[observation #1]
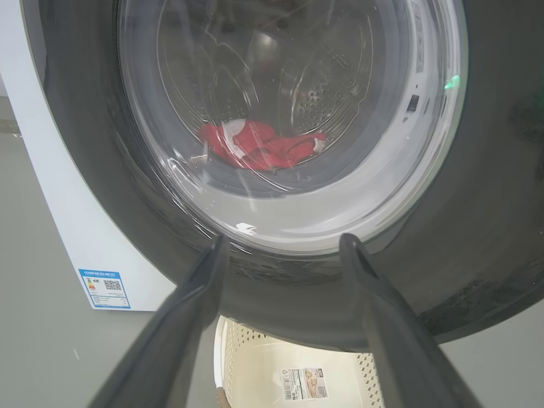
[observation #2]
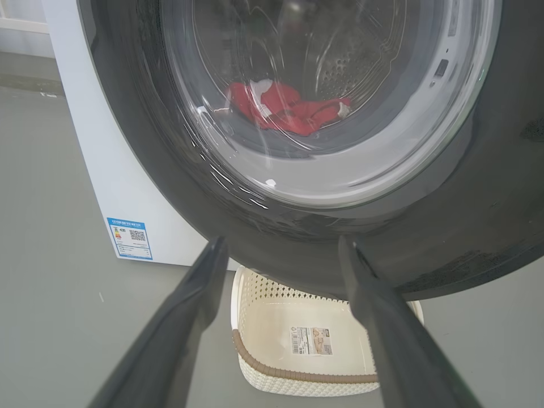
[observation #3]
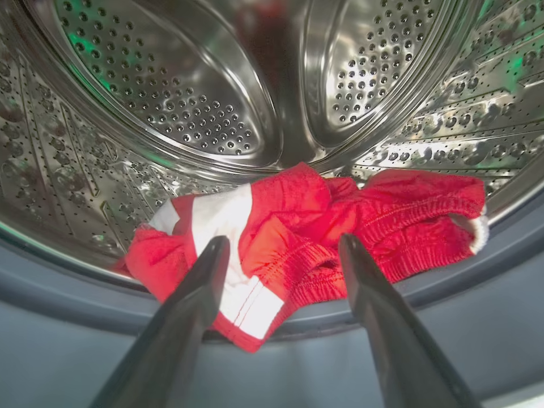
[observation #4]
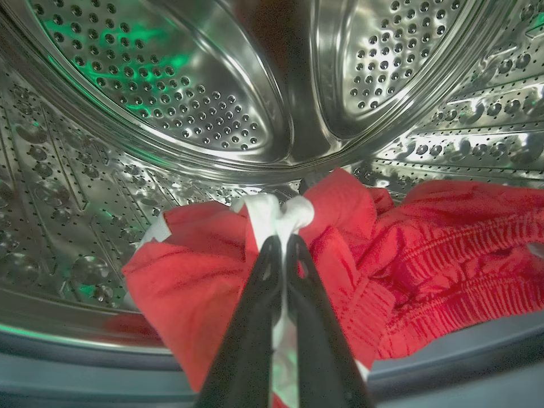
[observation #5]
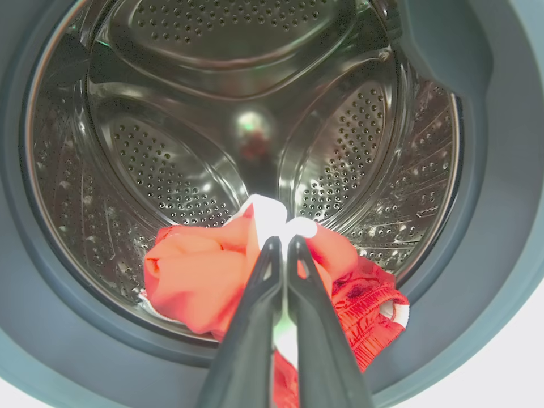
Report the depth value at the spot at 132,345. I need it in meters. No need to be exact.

0.24 m

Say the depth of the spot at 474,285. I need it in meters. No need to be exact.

0.16 m

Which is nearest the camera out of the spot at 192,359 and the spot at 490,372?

The spot at 490,372

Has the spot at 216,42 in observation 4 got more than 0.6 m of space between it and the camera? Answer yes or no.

No

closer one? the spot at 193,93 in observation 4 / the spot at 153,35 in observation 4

The spot at 153,35 in observation 4

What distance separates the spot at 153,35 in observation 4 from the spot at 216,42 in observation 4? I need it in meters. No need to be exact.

0.06 m

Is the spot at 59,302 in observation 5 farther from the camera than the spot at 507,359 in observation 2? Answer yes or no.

No

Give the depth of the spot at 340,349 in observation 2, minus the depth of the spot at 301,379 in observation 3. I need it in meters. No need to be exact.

0.35 m

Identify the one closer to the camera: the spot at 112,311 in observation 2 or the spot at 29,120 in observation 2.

The spot at 112,311 in observation 2

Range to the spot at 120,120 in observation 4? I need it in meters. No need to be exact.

0.30 m

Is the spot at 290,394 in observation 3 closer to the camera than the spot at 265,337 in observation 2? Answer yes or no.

Yes

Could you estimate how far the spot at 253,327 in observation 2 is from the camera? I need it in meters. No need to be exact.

0.53 m

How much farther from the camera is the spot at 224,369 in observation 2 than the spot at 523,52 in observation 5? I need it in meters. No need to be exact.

0.40 m

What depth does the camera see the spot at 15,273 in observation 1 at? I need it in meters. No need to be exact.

0.61 m

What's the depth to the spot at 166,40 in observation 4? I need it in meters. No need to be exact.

0.27 m

